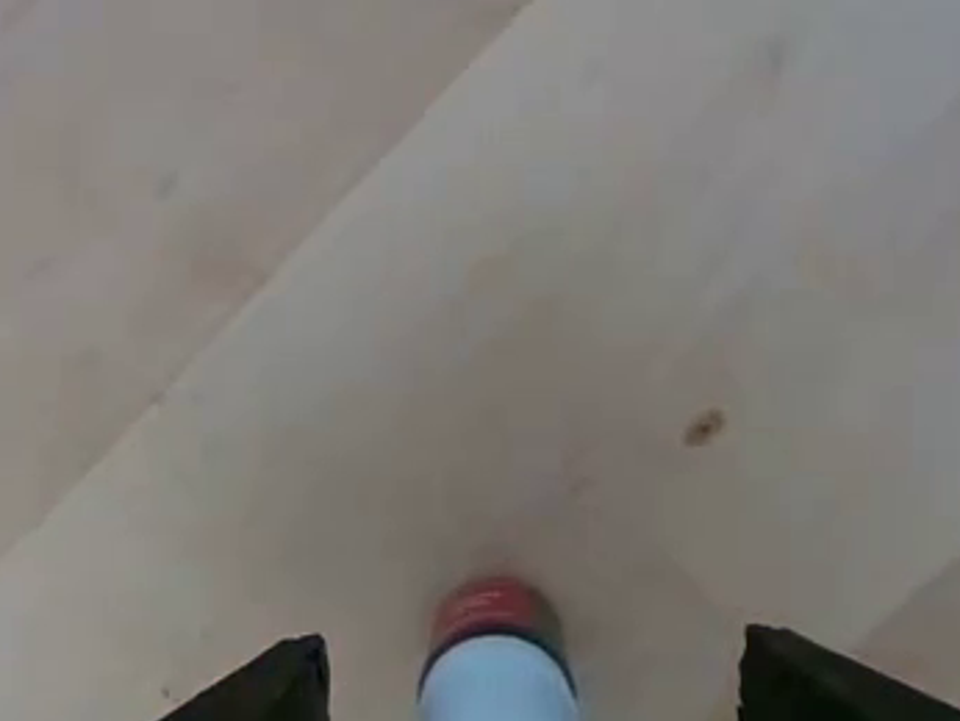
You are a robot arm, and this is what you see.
Prompt: Please say distance from gripper finger tip until the white cap. Use mm. No need to be exact.
Response: I estimate 9 millimeters.

